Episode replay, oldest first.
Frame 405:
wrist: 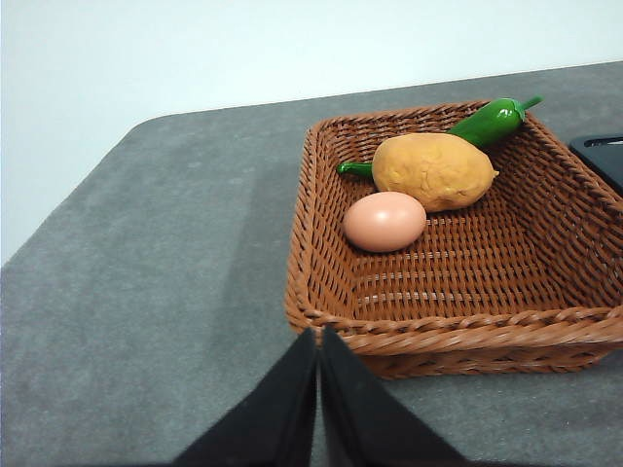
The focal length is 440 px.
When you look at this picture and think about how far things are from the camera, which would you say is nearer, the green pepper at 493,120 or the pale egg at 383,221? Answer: pale egg
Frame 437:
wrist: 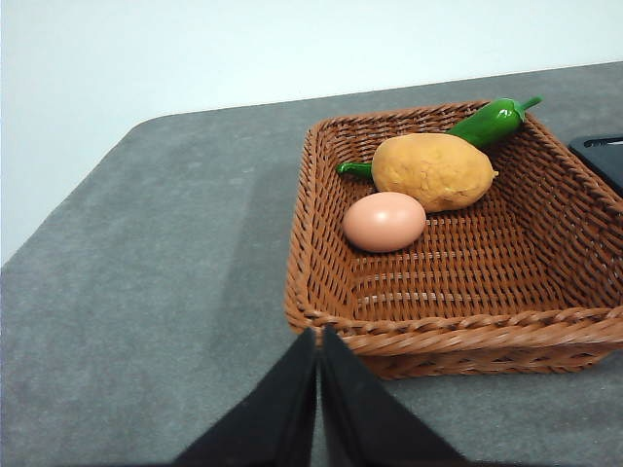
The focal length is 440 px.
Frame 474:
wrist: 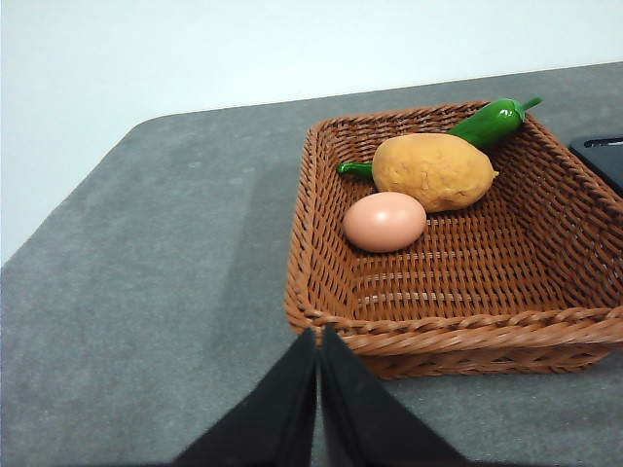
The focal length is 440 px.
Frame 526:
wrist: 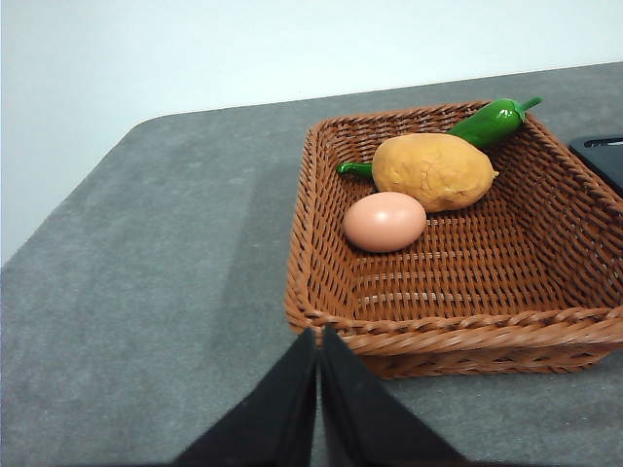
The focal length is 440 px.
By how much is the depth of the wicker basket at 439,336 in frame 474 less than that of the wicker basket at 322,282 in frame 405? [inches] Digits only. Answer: 2.4
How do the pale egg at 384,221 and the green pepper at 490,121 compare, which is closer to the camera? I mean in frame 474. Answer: pale egg
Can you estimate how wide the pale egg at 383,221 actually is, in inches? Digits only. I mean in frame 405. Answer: 2.4
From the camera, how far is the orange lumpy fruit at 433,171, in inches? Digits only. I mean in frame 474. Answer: 12.8
